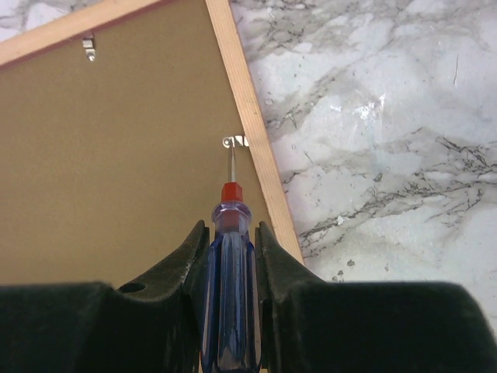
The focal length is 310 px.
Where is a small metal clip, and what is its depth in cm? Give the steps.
Location: (88, 46)
Endpoints: (87, 36), (90, 61)
Size in the image = sqrt((90 - 87)^2 + (61 - 36)^2) = 25 px
Real size: about 1.9 cm
Depth = focal length * real size / size in the image = 310 * 1.9 / 25 = 23.6 cm
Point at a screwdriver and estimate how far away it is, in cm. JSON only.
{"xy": [230, 349], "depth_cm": 9.0}
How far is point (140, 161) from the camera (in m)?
0.25
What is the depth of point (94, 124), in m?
0.25
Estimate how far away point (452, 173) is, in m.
0.23
